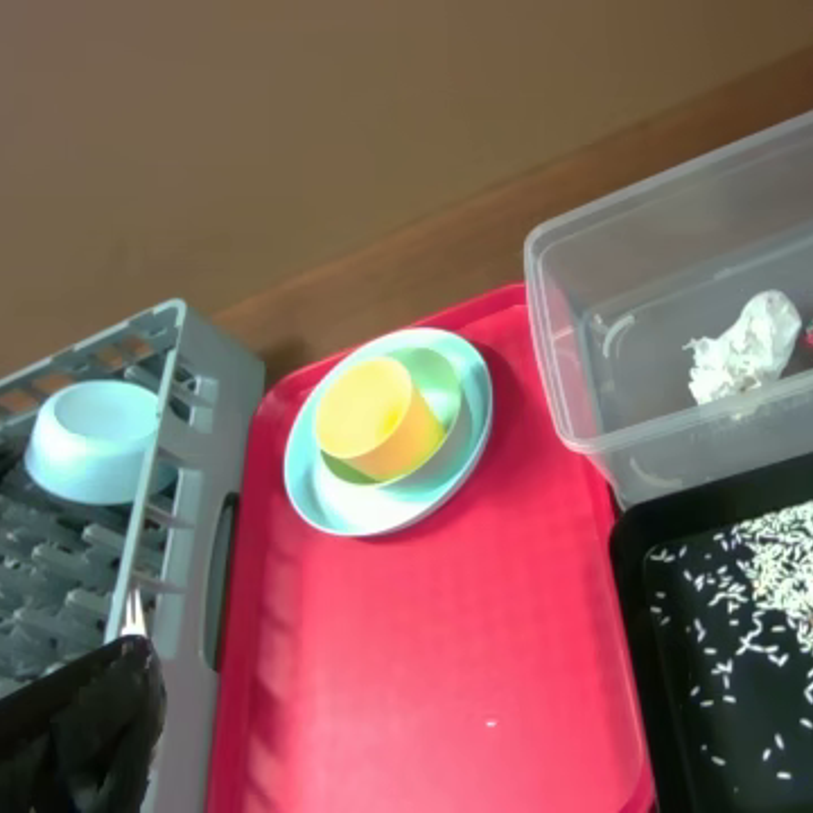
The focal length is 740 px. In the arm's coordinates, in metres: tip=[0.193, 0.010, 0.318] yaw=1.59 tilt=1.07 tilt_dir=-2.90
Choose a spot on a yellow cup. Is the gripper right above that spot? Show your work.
Yellow cup: pixel (376, 425)
Where the gripper would land: below the picture
Offset right in the picture ≈ -0.197 m
Offset up in the picture ≈ 0.231 m
Picture right, in the arm's axes = (cos(yaw), sin(yaw)) = (cos(1.59), sin(1.59)) = (-0.019, 1.000)
Picture up, in the arm's axes = (-sin(yaw), cos(yaw)) = (-1.000, -0.019)
Move = offset right × picture right + offset up × picture up = -0.197 × (-0.019, 1.000) + 0.231 × (-1.000, -0.019) = (-0.227, -0.201) m
Goal = tip + move = (0.193, 0.010) + (-0.227, -0.201) = (-0.034, -0.191) m
Length of the move = √((-0.227)² + (-0.201)²) = 0.303 m
Lined up (within 0.02 m)? 0.303 ≥ 0.02, so no
